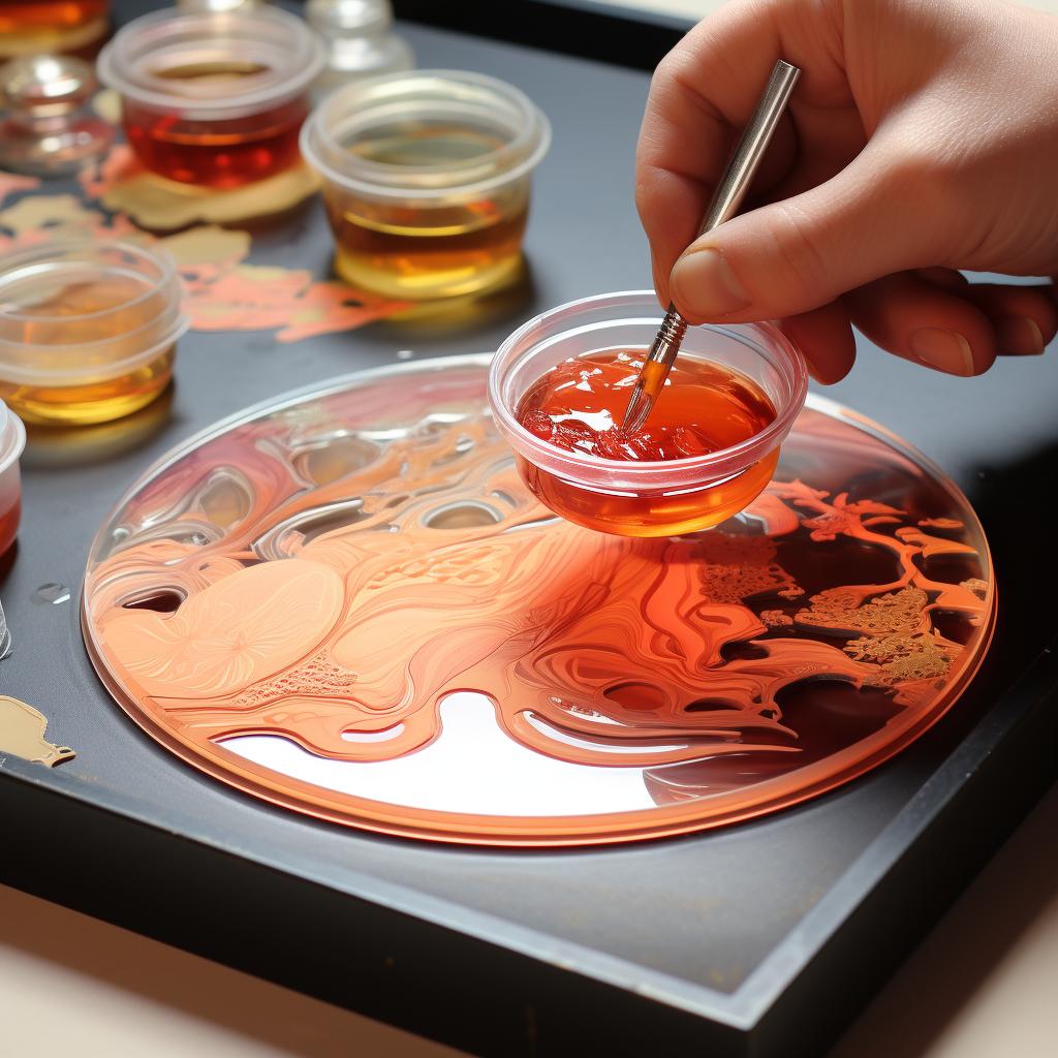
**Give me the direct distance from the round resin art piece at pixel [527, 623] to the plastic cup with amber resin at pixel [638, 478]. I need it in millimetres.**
48

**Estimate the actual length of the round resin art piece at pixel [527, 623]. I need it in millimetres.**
217

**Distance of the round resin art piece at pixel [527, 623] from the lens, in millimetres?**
555

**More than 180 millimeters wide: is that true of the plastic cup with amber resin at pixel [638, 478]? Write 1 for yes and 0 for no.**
0

